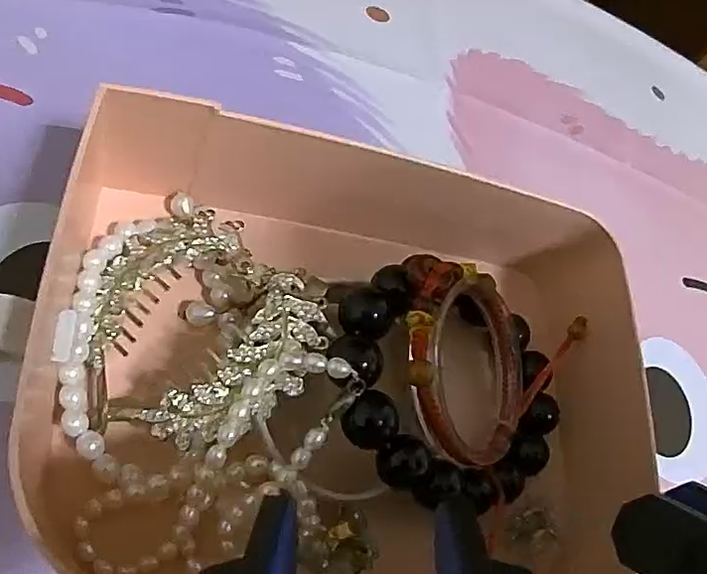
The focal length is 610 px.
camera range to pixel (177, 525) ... 0.152 m
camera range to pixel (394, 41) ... 0.286 m
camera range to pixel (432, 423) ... 0.162 m
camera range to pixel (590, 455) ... 0.192 m
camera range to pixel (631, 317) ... 0.191 m
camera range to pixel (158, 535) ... 0.149 m
